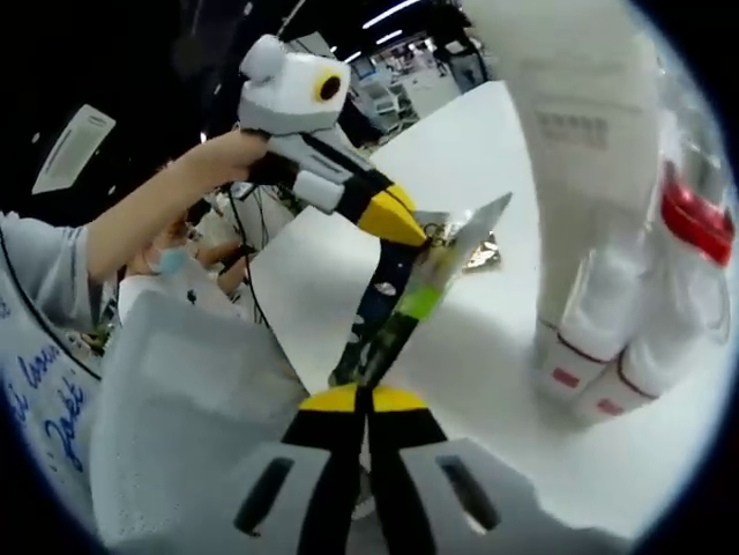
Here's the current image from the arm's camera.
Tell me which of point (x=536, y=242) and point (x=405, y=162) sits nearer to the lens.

Point (x=536, y=242)

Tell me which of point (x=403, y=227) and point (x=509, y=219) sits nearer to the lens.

Point (x=403, y=227)

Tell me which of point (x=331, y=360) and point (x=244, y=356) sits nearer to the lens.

Point (x=331, y=360)

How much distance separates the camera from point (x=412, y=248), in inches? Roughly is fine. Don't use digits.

Seven inches

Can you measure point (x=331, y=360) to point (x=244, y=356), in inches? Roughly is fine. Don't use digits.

Five inches

